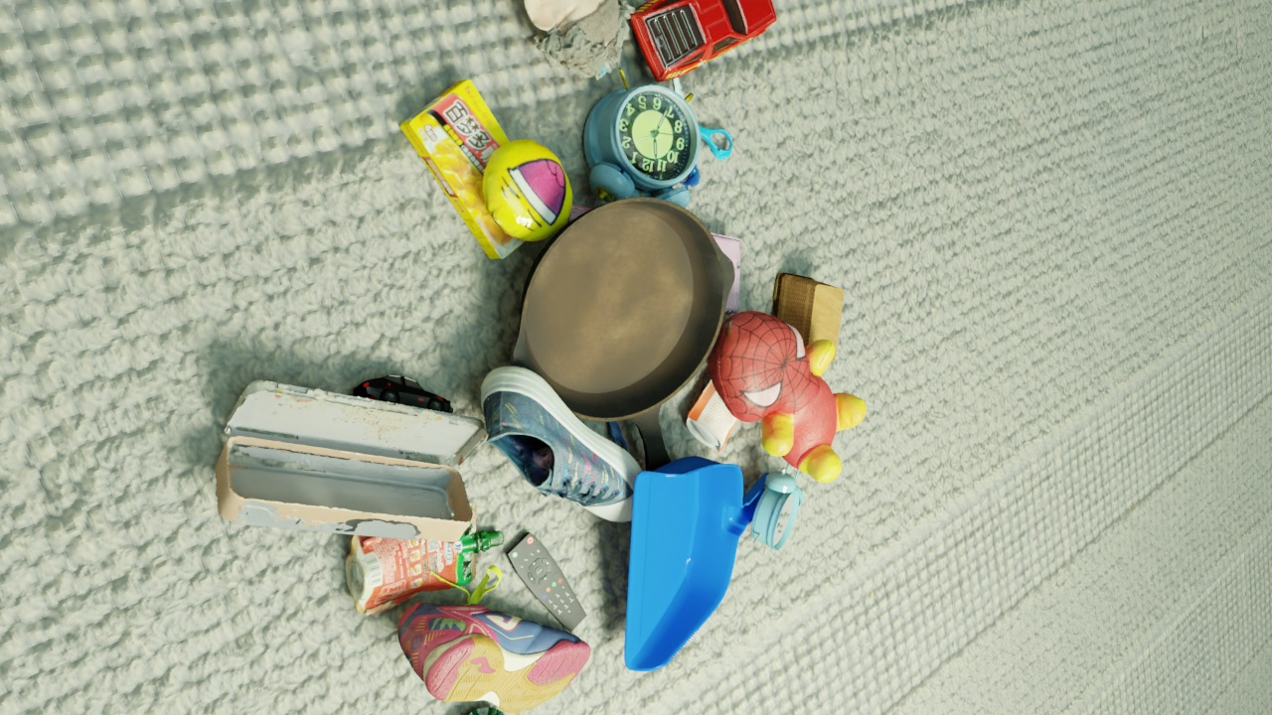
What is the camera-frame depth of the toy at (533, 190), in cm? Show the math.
Edge pixels: (527, 139), (527, 241)
Physical span across the line of sight ≈ 9.5 cm
Span in pixels = 241 − 139 = 102 px
Focal length ≈ 910 px
Distance = focal length × physical span ÷ span in pixels = 910 × 9.5 ÷ 102 = 84.8 cm
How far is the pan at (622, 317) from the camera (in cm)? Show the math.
Edge pixels: (666, 201), (581, 418)
Physical span across the line of sight ≈ 23.8 cm
Span in pixels = √((666 − 581)² + (418 − 201)²) = 233 px
Distance = focal length × physical span ÷ span in pixels = 910 × 23.8 ÷ 233 = 93.0 cm
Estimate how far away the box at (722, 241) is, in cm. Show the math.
Edge pixels: (576, 205), (739, 307)
Physical span across the line of sight ≈ 20.3 cm
Span in pixels = √((739 − 576)² + (307 − 205)²) = 192 px
Distance = focal length × physical span ÷ span in pixels = 910 × 20.3 ÷ 192 = 96.2 cm
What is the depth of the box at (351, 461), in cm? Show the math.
Edge pixels: (216, 466), (469, 502)
Physical span across the line of sight ≈ 22.0 cm
Span in pixels = √((469 − 216)² + (502 − 466)²) = 256 px
Distance = focal length × physical span ÷ span in pixels = 910 × 22.0 ÷ 256 = 78.2 cm
